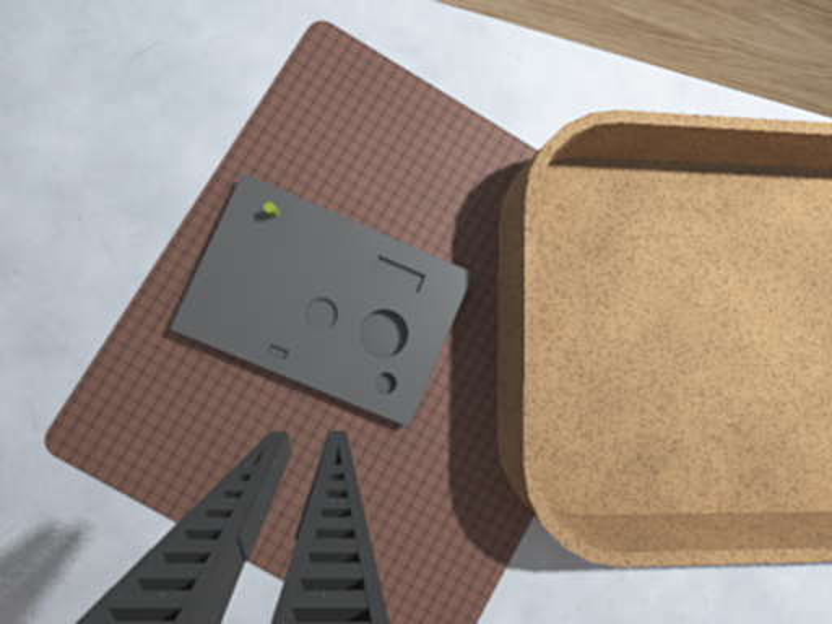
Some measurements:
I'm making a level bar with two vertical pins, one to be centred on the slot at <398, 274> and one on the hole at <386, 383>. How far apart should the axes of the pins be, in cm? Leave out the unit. 8
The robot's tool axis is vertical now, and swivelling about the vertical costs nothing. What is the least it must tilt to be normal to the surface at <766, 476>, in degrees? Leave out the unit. 0
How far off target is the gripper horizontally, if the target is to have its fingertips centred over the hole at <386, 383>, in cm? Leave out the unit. 2
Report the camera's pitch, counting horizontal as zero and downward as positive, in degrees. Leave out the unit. 85
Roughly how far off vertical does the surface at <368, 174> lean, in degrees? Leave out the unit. 90
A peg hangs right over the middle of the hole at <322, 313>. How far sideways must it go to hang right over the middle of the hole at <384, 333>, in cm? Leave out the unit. 4
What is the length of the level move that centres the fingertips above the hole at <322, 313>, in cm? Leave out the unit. 5
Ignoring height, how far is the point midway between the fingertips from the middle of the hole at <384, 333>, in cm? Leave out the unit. 3
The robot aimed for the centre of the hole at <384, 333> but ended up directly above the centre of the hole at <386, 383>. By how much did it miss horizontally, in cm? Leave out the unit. 3
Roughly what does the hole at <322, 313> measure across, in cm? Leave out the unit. 2
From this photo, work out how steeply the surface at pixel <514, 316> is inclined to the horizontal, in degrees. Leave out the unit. 90
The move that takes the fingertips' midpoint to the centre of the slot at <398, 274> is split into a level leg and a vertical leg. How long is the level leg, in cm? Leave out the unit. 7
